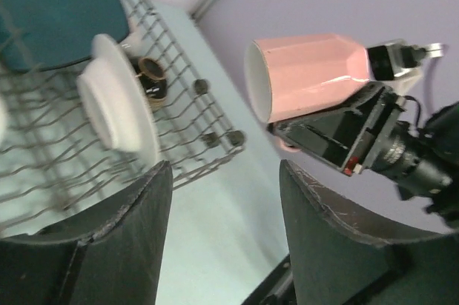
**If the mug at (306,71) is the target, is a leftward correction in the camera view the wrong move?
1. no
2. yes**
2

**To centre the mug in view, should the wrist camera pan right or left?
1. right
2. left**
1

